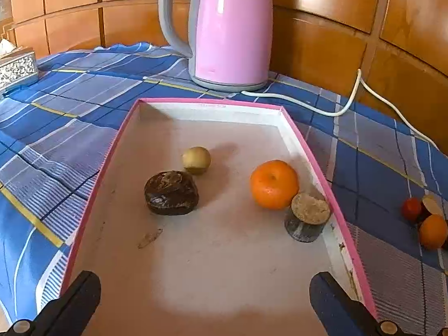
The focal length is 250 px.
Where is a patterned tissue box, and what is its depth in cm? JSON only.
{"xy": [4, 75], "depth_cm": 39.8}
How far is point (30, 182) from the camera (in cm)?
22.5
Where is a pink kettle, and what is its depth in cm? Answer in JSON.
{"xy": [231, 21], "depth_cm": 31.6}
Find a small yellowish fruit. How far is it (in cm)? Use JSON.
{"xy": [196, 159], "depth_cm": 22.8}
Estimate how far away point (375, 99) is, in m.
0.422
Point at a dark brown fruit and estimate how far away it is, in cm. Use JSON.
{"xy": [171, 193], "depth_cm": 19.0}
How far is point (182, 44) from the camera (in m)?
0.364
